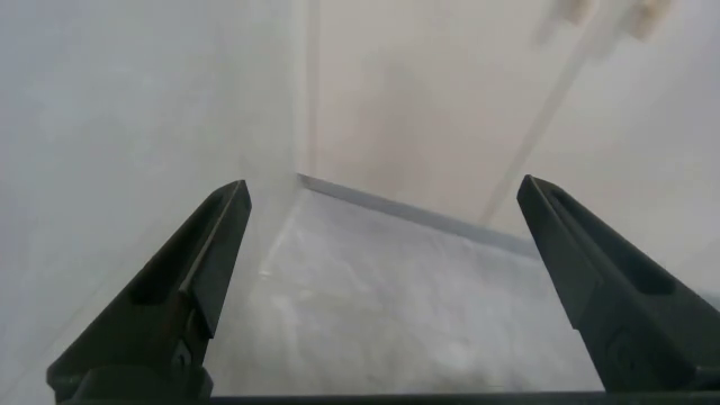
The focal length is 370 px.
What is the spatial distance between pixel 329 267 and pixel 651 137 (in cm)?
59.5

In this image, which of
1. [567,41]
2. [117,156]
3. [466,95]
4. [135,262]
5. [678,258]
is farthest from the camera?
[678,258]

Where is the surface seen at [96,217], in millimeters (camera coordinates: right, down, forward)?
(-234, 12, 331)

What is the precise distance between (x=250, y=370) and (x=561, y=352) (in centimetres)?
60.2

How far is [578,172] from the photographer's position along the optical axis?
594mm

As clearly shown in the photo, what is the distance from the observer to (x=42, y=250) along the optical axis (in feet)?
0.958

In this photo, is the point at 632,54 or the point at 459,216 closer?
the point at 632,54

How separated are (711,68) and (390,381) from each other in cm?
64.5

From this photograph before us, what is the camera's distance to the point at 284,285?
747 mm

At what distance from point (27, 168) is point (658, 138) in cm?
71.6

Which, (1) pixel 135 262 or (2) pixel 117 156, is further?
(1) pixel 135 262

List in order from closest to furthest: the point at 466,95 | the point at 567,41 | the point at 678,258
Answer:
1. the point at 567,41
2. the point at 466,95
3. the point at 678,258

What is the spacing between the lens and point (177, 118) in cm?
39.1

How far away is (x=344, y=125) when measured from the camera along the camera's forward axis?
2.178 ft

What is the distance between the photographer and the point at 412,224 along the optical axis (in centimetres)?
87.7

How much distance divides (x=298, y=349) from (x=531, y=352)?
17.98 inches

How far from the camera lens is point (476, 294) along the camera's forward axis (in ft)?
2.578

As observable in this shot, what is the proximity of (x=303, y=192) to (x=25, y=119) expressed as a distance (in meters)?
0.592

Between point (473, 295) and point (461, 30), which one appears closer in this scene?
point (461, 30)

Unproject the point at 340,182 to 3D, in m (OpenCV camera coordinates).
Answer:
(-0.032, -0.047, 0.777)

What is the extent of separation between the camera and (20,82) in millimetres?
245

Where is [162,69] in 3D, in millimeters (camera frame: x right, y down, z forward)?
(-186, -131, 354)

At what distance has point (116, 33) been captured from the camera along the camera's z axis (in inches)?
11.81
